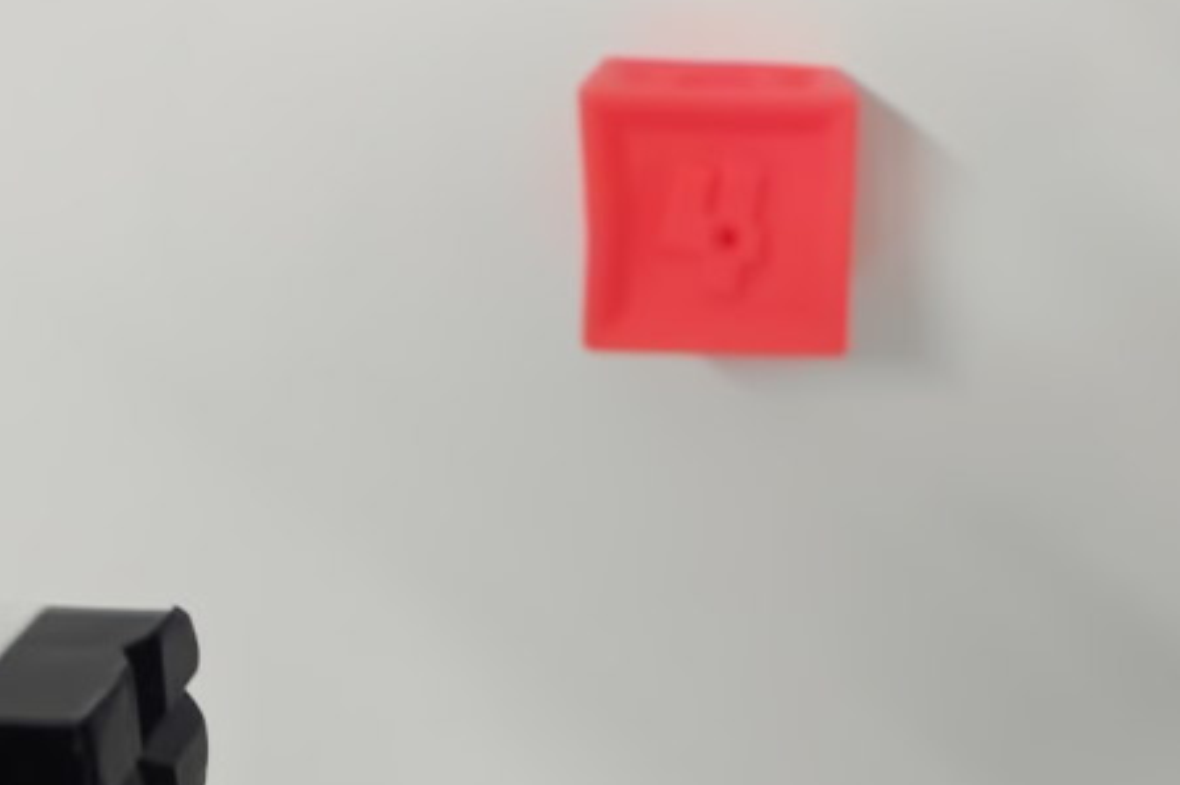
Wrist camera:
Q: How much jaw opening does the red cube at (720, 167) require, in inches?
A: 2.0in
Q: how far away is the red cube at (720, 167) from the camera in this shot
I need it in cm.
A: 26.0cm
